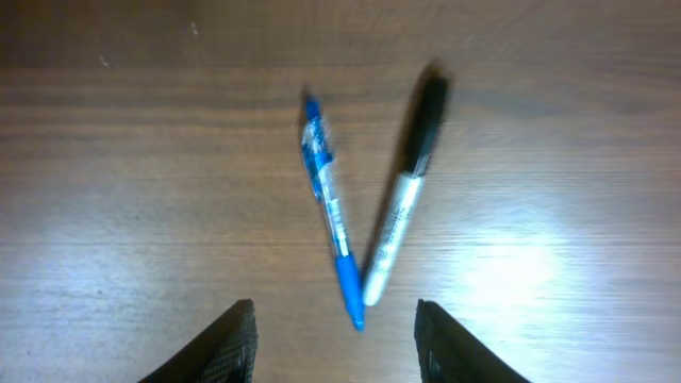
> Compute the x-y correction (tool frame, no approach) needed to point the gripper at the marker at (427, 118). No need to be exact. Spell it out.
four centimetres right, then three centimetres up
> What's the along-axis gap between the gripper tips and the marker at (427, 118)? No need to be exact. Spell it out.
ten centimetres
